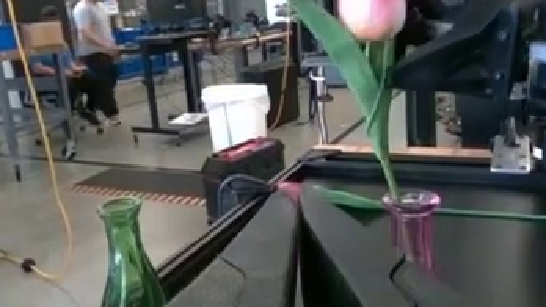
fingertip-to-green vase located at (132, 292) lateral offset (centimetres; positive means right) ... -10.4
gripper approach offset of the green vase located at (132, 292) (centimetres) ... 23.3
